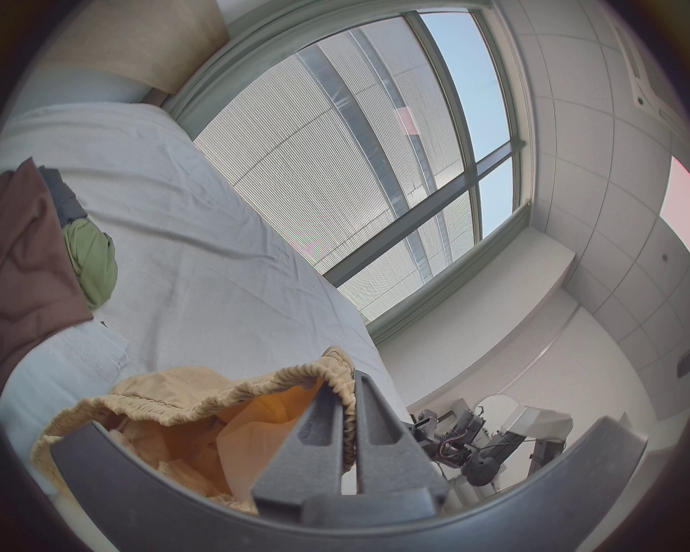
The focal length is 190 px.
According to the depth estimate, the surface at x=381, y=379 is 97.5 centimeters from the camera.
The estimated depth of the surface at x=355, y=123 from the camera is 96.6 centimeters.
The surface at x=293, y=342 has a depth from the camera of 51.7 centimeters.
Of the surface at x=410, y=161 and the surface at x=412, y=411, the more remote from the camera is the surface at x=412, y=411.
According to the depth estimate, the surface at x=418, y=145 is 117.5 centimeters from the camera.
